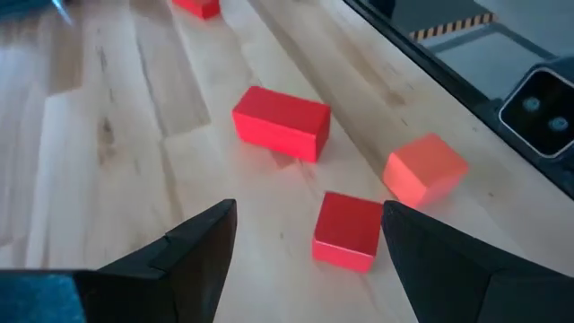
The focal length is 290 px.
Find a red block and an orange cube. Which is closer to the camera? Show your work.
Red block: at (282, 121), depth: about 18.6 cm
Orange cube: at (425, 169), depth: about 15.8 cm
Depths: 15.8 < 18.6
Closer: orange cube
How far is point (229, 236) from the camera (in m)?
0.09
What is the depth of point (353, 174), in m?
0.19
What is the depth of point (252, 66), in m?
0.27
